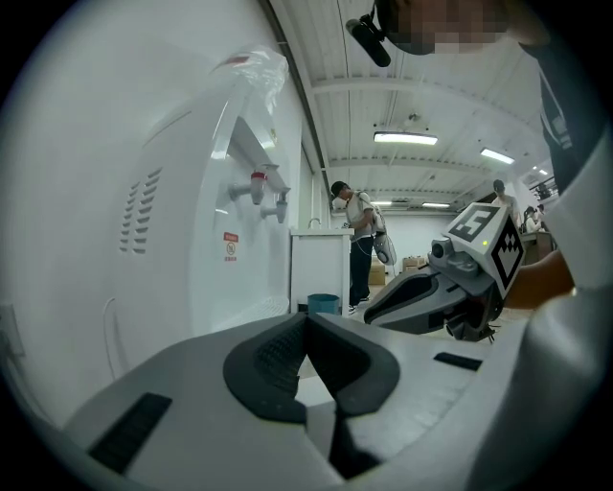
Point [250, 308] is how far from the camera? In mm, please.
253
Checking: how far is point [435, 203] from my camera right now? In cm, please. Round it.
426
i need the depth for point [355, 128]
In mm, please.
2211
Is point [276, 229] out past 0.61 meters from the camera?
No
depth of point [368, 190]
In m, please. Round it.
4.63
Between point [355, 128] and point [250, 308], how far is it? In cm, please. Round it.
319
